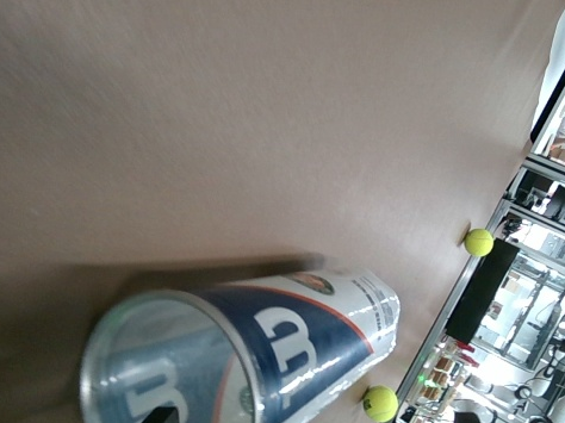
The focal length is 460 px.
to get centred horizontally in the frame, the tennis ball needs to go left.
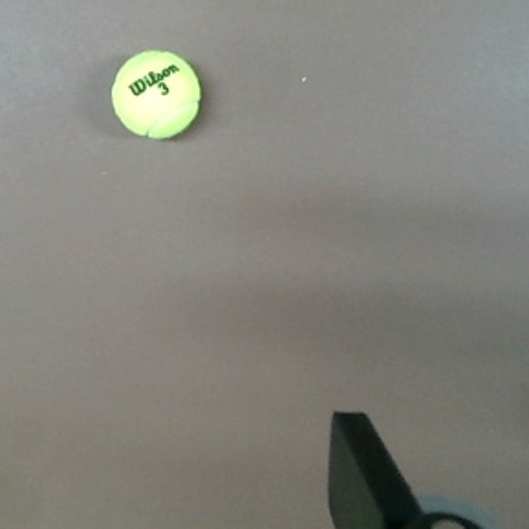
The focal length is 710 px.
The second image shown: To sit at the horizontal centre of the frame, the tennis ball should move right.
